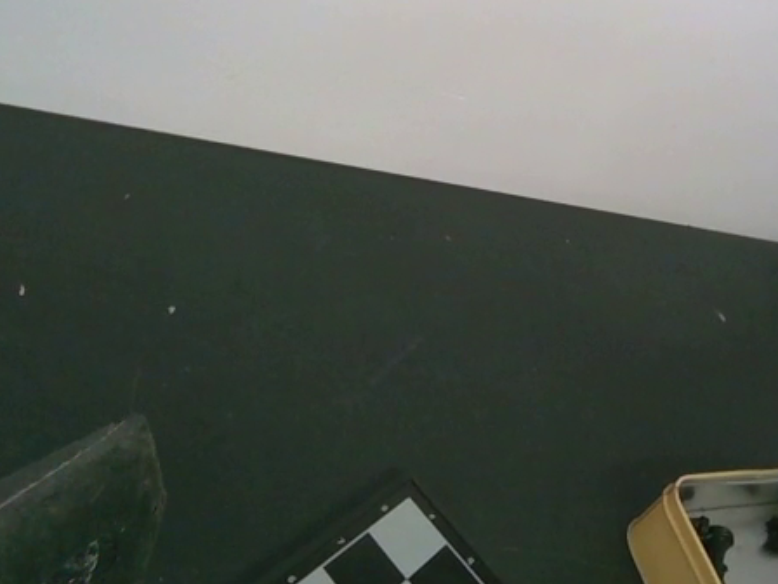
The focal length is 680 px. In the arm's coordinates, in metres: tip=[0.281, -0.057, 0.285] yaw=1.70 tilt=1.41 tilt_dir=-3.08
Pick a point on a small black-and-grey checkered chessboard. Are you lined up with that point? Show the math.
Small black-and-grey checkered chessboard: pixel (400, 577)
Going straight down, the gripper lands: below the image
Offset right in the image ≈ 0.062 m
Offset up in the image ≈ 0.122 m
Image right, in the arm's axes = (cos(yaw), sin(yaw)) = (cos(1.70), sin(1.70)) = (-0.129, 0.992)
Image up, in the arm's axes = (-sin(yaw), cos(yaw)) = (-0.992, -0.129)
Move = offset right · image right + offset up · image up = 0.062 · (-0.129, 0.992) + 0.122 · (-0.992, -0.129) = (-0.129, 0.046) m
New position = tip + move = (0.281, -0.057) + (-0.129, 0.046) = (0.152, -0.011) m
Distance to move = √((-0.129)² + 0.046²) = 0.137 m
Lined up (within 0.02 m)? 0.137 ≥ 0.02, so no
